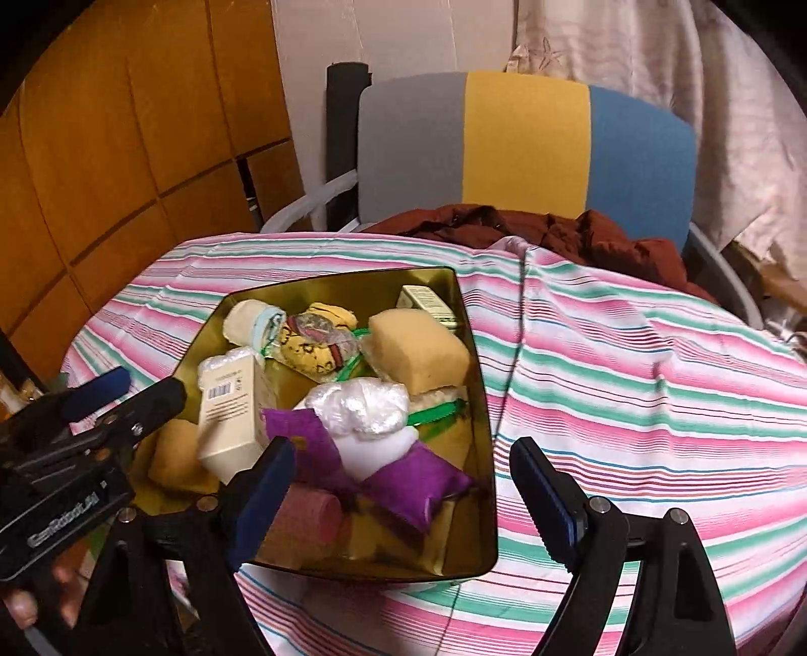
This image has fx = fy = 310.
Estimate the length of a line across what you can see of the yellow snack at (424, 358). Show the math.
True size ~ 8.2 cm
Endpoints: (374, 316), (457, 386)
Size in the image = sqrt((457 - 374)**2 + (386 - 316)**2) = 109 px
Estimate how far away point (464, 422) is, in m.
0.24
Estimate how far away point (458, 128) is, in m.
0.73
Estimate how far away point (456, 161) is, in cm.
79.5
